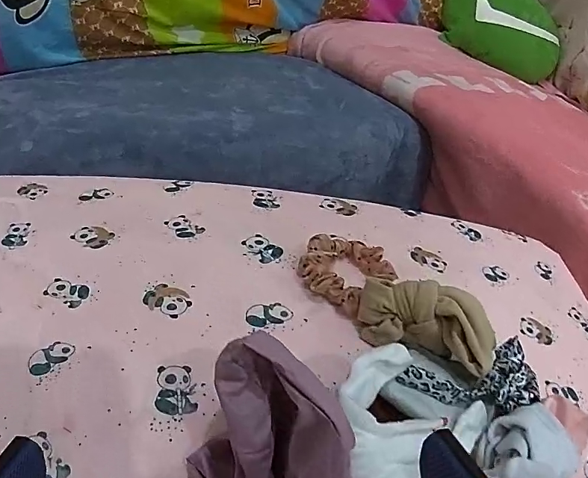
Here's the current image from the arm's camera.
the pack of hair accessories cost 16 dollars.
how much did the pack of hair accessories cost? it cost 16 dollars.
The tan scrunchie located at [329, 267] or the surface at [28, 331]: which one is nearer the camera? surface at [28, 331]
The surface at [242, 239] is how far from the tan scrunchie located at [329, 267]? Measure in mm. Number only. 76
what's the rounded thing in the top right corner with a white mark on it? it's a green cushion.
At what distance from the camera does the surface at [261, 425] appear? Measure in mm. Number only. 166
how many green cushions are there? there's one green cushion.
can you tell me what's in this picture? some scrunchies, headbands and other bits of fabric are lying on a pink panda-print surface, with a blue and pink sofa behind it.
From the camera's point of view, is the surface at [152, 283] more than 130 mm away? Yes
